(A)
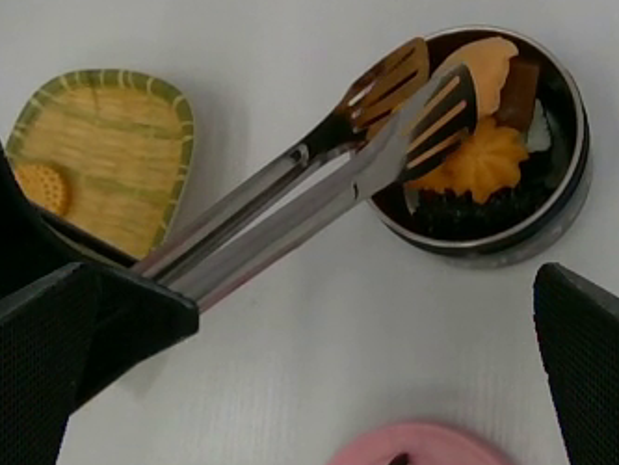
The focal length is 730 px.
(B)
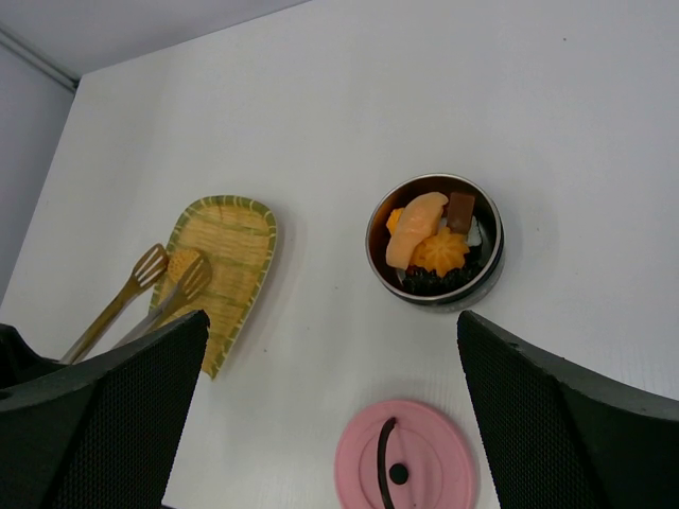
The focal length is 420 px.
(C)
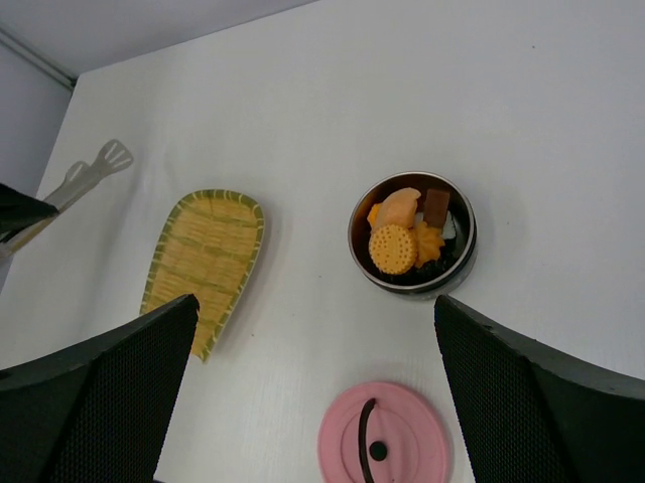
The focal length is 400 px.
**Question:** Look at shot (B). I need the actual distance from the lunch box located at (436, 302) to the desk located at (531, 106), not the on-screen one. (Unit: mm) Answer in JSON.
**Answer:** {"estimate_mm": 238}

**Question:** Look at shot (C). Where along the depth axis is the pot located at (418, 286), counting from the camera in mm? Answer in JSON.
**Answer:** {"estimate_mm": 344}

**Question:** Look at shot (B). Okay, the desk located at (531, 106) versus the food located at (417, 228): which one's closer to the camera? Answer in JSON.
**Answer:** {"estimate": "food"}

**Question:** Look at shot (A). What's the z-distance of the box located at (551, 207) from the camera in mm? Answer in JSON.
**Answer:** {"estimate_mm": 334}

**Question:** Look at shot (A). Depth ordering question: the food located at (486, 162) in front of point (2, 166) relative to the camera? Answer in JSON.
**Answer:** {"estimate": false}

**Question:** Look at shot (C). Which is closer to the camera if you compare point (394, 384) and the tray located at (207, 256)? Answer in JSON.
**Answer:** {"estimate": "point (394, 384)"}

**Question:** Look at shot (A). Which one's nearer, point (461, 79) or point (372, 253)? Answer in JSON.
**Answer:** {"estimate": "point (461, 79)"}

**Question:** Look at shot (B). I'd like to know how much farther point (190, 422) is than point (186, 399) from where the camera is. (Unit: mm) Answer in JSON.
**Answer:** {"estimate_mm": 349}

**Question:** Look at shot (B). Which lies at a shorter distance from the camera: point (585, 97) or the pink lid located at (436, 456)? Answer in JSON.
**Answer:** {"estimate": "pink lid located at (436, 456)"}

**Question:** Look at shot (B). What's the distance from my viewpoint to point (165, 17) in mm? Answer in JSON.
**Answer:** {"estimate_mm": 712}

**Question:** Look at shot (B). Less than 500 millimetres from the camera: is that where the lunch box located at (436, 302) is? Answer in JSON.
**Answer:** {"estimate": true}

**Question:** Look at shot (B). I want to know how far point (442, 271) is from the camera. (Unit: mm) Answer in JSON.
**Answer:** {"estimate_mm": 359}

